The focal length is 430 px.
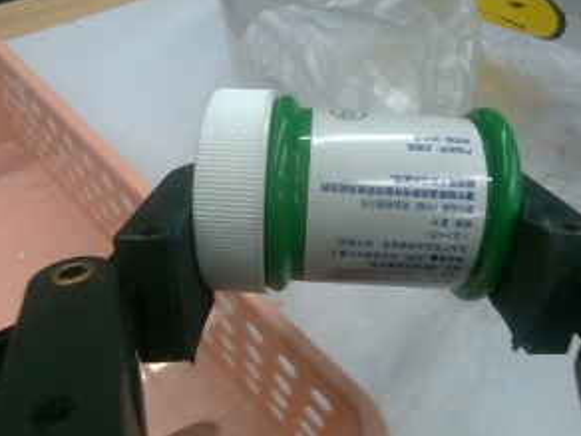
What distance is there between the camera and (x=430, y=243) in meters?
0.070

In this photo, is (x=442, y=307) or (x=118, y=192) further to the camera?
(x=442, y=307)

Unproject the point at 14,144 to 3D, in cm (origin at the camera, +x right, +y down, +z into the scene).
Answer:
(-16.9, -4.5, 27.7)

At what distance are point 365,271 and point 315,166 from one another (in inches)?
0.79

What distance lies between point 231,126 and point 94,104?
0.915 feet

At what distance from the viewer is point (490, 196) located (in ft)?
0.225

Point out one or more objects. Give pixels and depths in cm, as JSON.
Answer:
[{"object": "green jar", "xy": [365, 200], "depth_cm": 6.9}]

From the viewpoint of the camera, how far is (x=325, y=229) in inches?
2.74

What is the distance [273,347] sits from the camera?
0.452 ft

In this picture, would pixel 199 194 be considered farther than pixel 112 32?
No

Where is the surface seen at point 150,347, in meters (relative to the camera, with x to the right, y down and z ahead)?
(-0.022, 0.021, 0.070)

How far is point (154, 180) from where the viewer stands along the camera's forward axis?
0.888ft

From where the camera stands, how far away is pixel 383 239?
0.229ft

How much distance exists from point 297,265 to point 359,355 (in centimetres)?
15.2

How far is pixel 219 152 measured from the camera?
6.9 centimetres

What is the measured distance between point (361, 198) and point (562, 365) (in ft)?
0.678

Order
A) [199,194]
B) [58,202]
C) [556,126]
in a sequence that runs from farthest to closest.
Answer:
[556,126] → [58,202] → [199,194]

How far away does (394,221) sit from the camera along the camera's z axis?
6.9 cm
